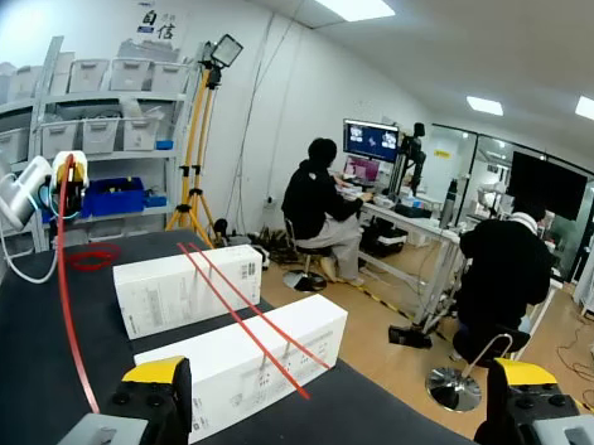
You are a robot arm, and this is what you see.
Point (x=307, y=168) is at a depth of 1.9m.
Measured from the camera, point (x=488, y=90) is 2.7m away.
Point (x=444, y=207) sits 1.6m from the camera.
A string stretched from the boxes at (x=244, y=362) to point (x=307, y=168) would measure 1.8m.
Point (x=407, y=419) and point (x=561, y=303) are 4.1m apart.
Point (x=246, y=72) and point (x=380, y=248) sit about 2.6m from each other.
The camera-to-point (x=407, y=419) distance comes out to 0.3m.
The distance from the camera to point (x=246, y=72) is 2.4m.
